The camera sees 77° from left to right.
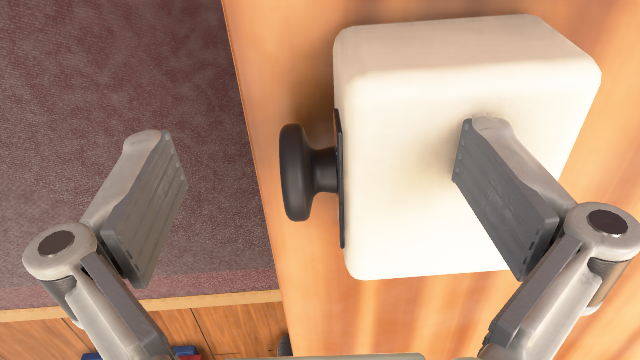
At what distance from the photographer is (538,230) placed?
3.69 inches

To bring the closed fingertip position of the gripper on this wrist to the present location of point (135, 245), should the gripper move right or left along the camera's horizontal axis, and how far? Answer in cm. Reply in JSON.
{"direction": "left", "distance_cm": 4.9}

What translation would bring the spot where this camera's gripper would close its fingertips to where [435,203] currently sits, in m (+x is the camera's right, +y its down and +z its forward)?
(0.041, 0.019, 0.012)

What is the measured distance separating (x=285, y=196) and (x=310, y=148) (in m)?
0.024

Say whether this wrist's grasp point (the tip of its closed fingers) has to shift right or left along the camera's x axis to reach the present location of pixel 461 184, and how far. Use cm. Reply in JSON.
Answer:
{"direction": "right", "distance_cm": 4.5}

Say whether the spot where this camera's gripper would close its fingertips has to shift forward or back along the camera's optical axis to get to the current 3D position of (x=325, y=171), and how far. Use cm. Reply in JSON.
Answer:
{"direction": "forward", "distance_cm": 2.0}

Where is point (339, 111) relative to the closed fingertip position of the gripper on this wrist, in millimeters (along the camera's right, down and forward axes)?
(6, -14, 5)

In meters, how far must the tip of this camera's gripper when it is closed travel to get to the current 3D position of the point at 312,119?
0.050

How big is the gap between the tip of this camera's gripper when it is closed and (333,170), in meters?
0.021

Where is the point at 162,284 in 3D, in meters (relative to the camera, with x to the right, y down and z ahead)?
(-0.580, 0.385, 1.493)

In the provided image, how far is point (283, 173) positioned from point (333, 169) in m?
0.021

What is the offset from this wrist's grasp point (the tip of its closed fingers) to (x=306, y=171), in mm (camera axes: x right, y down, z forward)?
(-6, 7, 13)

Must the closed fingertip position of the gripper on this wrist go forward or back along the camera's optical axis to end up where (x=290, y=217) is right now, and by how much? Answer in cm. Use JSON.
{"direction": "forward", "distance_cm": 2.1}

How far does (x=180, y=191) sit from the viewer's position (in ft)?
0.445

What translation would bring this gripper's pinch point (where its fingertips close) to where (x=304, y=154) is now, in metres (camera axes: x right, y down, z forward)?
(-0.007, 0.001, 0.013)

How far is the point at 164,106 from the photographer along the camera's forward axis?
100.4 cm

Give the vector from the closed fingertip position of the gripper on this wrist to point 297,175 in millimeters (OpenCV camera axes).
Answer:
(-9, 8, 9)

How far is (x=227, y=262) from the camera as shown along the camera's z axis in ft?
4.638

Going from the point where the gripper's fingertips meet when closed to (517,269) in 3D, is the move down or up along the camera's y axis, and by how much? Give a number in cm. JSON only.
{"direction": "down", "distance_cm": 3.3}

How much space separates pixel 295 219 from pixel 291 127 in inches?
1.40
